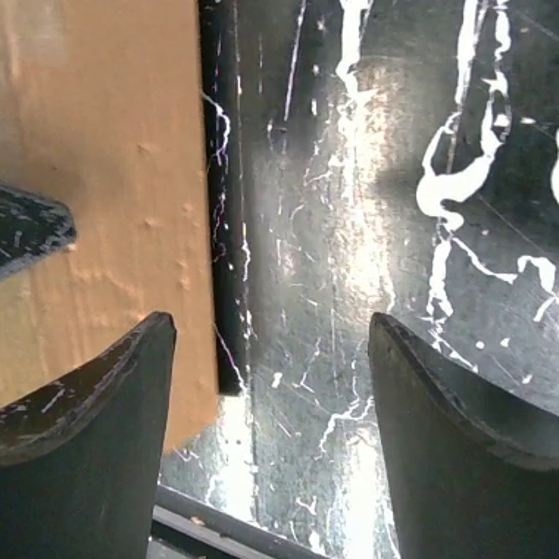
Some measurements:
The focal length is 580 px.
Find the distance between the box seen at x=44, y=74 and the camera. 161 mm
Left or right: which way must the jaws travel to line up with the box? left
